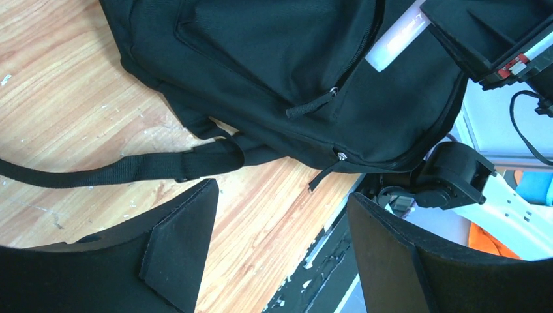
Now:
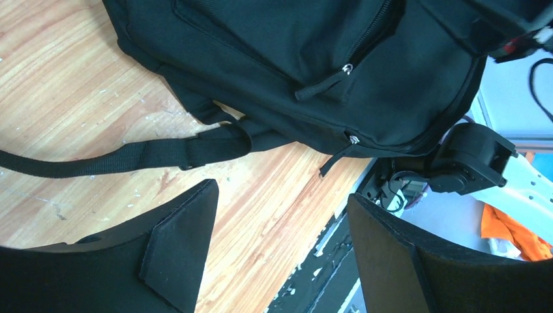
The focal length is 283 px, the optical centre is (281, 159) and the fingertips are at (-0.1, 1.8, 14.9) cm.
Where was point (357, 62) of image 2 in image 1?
[344, 85]
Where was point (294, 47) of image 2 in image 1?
[286, 70]
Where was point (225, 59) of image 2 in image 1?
[222, 79]
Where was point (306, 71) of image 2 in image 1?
[297, 92]
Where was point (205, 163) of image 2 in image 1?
[200, 176]
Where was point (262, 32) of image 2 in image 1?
[257, 56]
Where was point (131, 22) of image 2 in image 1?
[135, 44]
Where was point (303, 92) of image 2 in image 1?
[293, 111]
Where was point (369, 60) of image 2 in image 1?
[356, 82]
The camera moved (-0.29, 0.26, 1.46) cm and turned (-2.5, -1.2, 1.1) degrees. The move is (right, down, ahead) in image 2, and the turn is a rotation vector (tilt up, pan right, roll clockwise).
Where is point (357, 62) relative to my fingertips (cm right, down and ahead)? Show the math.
Same point in image 1: (344, 85)
Lens distortion: small
Corrected for the turn = (344, 85) rotated by (2.5, 1.2, -1.1) degrees = (350, 70)
Parallax in y = 70 − 62 = 8 px, too small to triangulate
Depth ≈ 24.6 cm
Right of the camera = (x − centre x) × depth ÷ focal length = (357 − 281) × 24.6 ÷ 283 = 6.6 cm
Down from the camera = (y − centre y) × depth ÷ focal length = (62 − 159) × 24.6 ÷ 283 = -8.4 cm
Offset = (right, down, depth) − fingertips = (6.6, -8.4, 24.6) − (-0.1, 1.8, 14.9) = (6.7, -10.2, 9.7) cm
If I closed now, would that point be between the fingertips? no
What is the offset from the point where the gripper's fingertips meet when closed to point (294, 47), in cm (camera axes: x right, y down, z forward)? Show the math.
Same point in image 1: (286, 70)
Lens distortion: small
Corrected for the turn = (286, 70) rotated by (2.5, 1.2, -1.1) degrees = (290, 56)
Parallax in y = 56 − 47 = 9 px, too small to triangulate
Depth ≈ 24.0 cm
Right of the camera = (x − centre x) × depth ÷ focal length = (294 − 281) × 24.0 ÷ 283 = 1.1 cm
Down from the camera = (y − centre y) × depth ÷ focal length = (47 − 159) × 24.0 ÷ 283 = -9.5 cm
Offset = (right, down, depth) − fingertips = (1.1, -9.5, 24.0) − (-0.1, 1.8, 14.9) = (1.2, -11.3, 9.1) cm
If I closed now, would that point be between the fingertips? no
